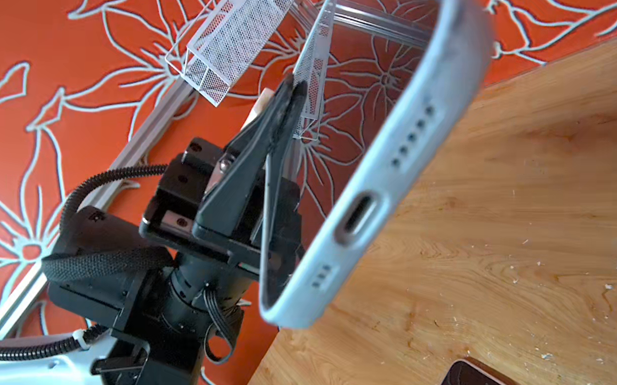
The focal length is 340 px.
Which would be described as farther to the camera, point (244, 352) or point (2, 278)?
point (244, 352)

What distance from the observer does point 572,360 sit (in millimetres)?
262

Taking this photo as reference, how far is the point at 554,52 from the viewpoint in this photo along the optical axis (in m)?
0.540

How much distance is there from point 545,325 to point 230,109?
64.0cm

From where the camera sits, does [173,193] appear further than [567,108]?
No

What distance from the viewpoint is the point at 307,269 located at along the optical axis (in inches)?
2.59

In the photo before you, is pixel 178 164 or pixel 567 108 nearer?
pixel 178 164

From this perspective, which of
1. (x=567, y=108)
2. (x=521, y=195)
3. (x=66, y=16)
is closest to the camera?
(x=521, y=195)

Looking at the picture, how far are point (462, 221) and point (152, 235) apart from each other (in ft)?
1.345

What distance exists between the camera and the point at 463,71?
5.2 cm

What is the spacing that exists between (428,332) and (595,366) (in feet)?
0.546

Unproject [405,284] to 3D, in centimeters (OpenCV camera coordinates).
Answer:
(14.0, 12.5, 47.4)

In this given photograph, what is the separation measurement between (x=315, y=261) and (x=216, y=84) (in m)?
0.606

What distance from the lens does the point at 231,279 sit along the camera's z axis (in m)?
0.211

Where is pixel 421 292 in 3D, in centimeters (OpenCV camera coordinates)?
(15.1, 12.7, 44.0)

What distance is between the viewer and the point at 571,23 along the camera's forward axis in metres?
0.502

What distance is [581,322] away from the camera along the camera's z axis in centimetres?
27.5

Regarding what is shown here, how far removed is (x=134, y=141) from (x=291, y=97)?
0.570 meters

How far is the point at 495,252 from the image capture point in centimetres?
38.7

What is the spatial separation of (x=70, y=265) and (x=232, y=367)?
22.90 inches

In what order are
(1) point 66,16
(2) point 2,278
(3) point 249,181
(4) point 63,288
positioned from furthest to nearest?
(1) point 66,16
(2) point 2,278
(4) point 63,288
(3) point 249,181

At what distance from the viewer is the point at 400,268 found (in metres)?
0.507

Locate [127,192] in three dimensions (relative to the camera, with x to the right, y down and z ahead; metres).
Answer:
(-0.344, 0.003, 0.644)
